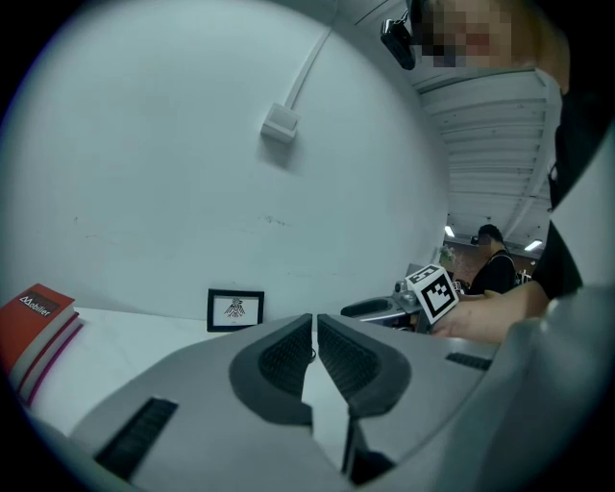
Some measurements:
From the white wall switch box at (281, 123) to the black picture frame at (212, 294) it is 47.4 cm.
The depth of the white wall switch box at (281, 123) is 30.4 cm.
